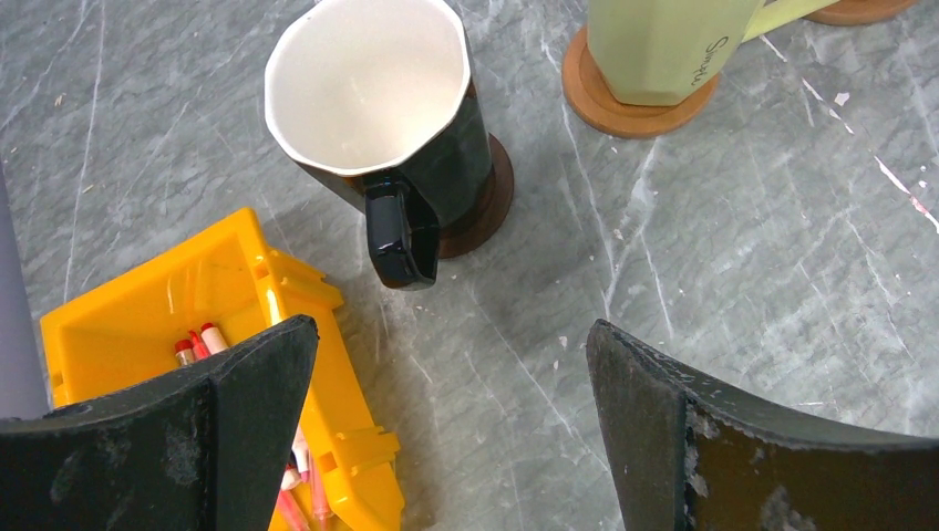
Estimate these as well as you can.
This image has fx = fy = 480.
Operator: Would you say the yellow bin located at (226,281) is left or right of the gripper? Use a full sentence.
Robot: Relative to the end effector, the yellow bin located at (226,281) falls on the left.
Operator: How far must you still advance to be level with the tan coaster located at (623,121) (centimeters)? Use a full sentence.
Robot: For the fingertips to be even with the tan coaster located at (623,121), the arm must advance 16.1 centimeters.
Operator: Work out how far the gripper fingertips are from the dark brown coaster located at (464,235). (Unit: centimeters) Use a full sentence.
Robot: The distance from the fingertips to the dark brown coaster located at (464,235) is 13.0 centimeters.
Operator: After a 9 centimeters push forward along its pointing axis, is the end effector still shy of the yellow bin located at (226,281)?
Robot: Nope
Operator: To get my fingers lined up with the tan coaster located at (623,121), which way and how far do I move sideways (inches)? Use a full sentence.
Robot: Lining my fingers up with the tan coaster located at (623,121) takes a sideways move of 3.7 inches to the right.
